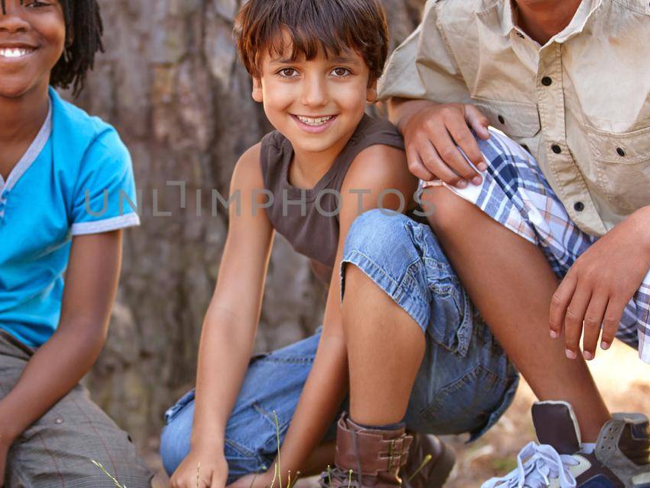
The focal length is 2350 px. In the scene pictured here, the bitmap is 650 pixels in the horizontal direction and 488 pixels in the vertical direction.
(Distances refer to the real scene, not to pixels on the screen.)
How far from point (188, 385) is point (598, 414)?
2175 millimetres

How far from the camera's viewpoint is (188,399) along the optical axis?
5329mm

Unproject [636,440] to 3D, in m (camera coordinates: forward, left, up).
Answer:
(4.68, -0.62, -0.39)

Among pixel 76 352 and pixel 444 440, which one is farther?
pixel 444 440

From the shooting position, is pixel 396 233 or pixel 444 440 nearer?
pixel 396 233

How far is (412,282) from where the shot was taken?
4.53 meters

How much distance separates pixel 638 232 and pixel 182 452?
1237mm

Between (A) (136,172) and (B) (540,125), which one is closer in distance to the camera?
(B) (540,125)

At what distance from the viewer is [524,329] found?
4.68 metres

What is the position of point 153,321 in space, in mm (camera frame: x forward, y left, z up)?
(6635, 486, -220)

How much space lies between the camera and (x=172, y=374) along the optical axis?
668 centimetres

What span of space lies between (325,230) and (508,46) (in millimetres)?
563

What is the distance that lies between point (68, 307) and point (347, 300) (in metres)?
0.82

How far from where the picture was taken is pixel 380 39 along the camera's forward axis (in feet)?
16.3

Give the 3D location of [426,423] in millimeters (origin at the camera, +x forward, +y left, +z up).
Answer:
(5071, -219, -386)

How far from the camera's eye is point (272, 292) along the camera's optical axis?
6643 millimetres

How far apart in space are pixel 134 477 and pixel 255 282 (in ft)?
1.69

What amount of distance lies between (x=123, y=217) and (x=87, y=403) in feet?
1.42

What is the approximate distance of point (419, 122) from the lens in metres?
4.94

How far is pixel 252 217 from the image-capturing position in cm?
514

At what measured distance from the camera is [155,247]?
657 centimetres
